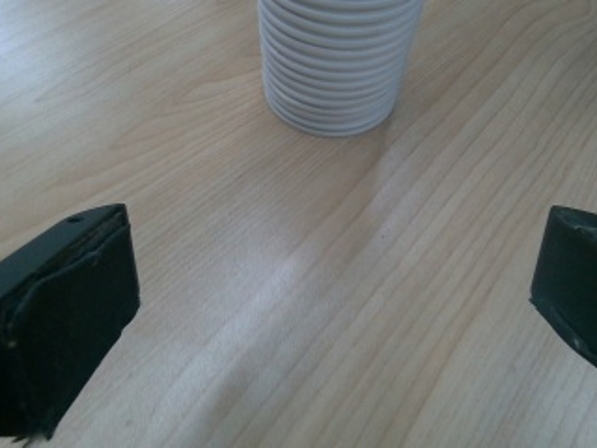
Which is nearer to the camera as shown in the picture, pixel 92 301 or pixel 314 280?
pixel 92 301

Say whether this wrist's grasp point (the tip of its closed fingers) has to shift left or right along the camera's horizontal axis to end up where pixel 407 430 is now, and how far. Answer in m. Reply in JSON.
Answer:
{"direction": "right", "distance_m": 0.024}

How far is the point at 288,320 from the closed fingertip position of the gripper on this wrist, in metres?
0.057

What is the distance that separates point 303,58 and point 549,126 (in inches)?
5.60

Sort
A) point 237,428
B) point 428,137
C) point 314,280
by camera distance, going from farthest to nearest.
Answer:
point 428,137, point 314,280, point 237,428

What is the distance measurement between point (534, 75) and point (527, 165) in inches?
2.87

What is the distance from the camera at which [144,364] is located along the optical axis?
5.83 inches

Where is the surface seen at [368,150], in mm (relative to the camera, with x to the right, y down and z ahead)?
(35, -37, 202)

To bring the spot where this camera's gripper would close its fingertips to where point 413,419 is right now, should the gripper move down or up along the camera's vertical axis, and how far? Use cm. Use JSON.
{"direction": "down", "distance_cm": 6.2}

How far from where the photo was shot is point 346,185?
0.624 ft

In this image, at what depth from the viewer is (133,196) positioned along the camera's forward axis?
184 millimetres

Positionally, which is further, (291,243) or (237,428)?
(291,243)

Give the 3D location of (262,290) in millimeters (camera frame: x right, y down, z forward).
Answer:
(-15, 27, 163)

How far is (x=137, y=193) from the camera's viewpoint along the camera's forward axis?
0.186 metres

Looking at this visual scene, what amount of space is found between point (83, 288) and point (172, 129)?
0.486 ft

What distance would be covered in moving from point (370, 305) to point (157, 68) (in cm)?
17.5

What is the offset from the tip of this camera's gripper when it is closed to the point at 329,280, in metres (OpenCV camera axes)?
(-0.001, 0.017, 0.054)

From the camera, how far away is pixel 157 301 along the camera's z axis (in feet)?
0.524

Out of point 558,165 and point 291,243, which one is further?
point 558,165

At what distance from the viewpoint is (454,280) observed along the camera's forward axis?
0.548ft

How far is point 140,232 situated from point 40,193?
53 millimetres

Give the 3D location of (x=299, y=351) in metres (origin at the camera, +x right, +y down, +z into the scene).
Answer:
(0.000, 0.048, 0.151)

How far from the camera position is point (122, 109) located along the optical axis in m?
0.212

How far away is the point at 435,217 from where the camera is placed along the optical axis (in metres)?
0.183

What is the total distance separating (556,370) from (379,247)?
0.081 metres

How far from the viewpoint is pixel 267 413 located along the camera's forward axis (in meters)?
0.140

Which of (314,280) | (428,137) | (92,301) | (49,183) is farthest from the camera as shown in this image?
(428,137)
